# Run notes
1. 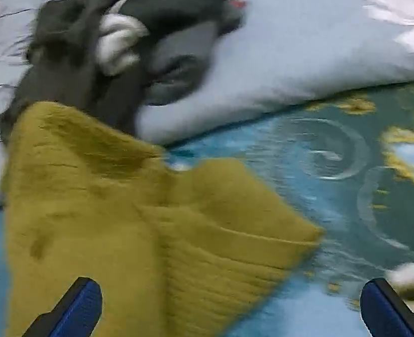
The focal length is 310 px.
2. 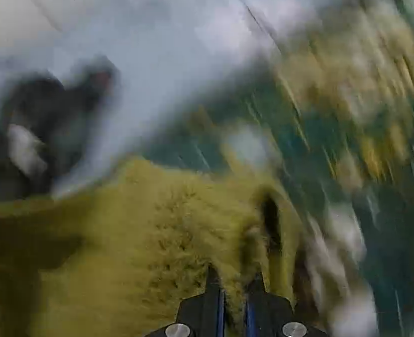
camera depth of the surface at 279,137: 41.1 cm.
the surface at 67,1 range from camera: 141.7 cm.
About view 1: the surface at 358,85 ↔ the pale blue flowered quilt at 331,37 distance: 8.0 cm.
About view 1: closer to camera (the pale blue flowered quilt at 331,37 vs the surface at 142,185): The surface at 142,185.
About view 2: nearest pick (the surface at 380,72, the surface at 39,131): The surface at 380,72.
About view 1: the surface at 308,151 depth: 34.0 cm.
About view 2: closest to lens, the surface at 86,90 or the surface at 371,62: The surface at 371,62.
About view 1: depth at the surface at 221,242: 27.3 cm.
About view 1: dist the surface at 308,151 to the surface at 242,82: 11.5 cm.
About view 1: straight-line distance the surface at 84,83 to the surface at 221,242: 24.9 cm.
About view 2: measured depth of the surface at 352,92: 39.7 cm.
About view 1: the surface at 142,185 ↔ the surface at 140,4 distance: 24.2 cm.
